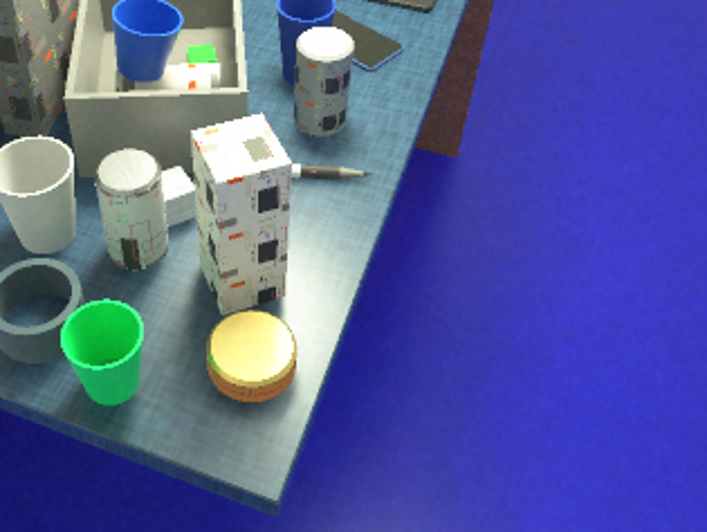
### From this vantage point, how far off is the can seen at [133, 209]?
approximately 31.8 inches

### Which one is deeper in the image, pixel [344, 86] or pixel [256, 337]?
pixel [344, 86]

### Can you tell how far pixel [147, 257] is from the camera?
approximately 34.2 inches

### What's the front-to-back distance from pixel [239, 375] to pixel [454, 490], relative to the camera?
approximately 35.3 inches

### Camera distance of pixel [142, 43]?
approximately 36.8 inches

